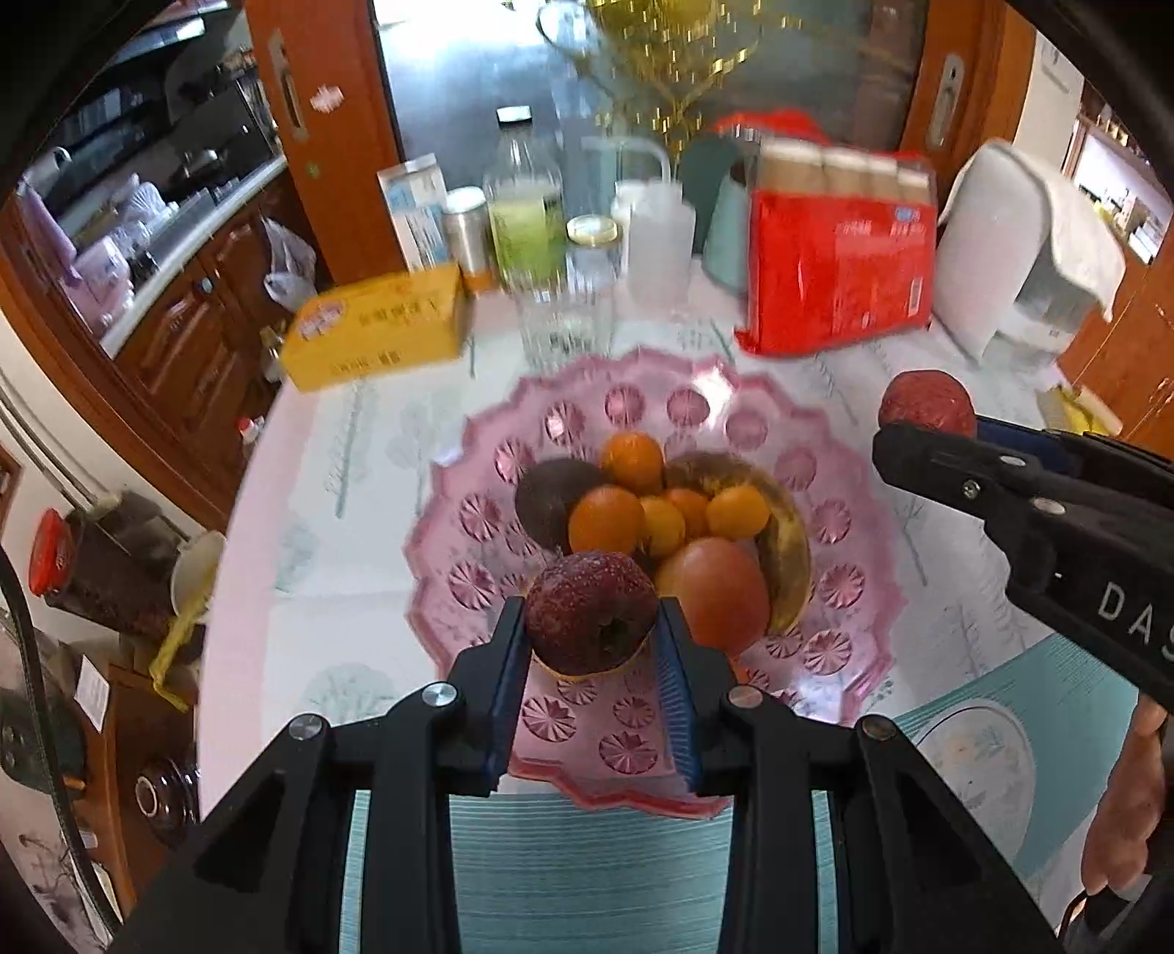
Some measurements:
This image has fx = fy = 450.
If the photo is trimmed a little at a time from the bottom, which of the dark red lychee at (591,613) or the red package at (837,279) gets cut off first?
1) the dark red lychee
2) the red package
-> 1) the dark red lychee
Comparing closeness to the camera, which of these claims is accurate: the dark red lychee at (591,613) is nearer or the apple at (715,587) is nearer?
1) the apple is nearer
2) the dark red lychee is nearer
-> 2) the dark red lychee is nearer
Suppose the picture is mirrored top-to-bottom. Is the red package at (837,279) then to the left or right of the dark red lychee at (591,613)?
1) right
2) left
-> 1) right
If this photo were flipped left-to-right, on which side would the yellow box at (378,326) appear, right or left?
1) right
2) left
-> 1) right
Sweeping your eyes across from the right edge, would the yellow box at (378,326) be seen before or after the midpoint?
1) after
2) before
-> 1) after
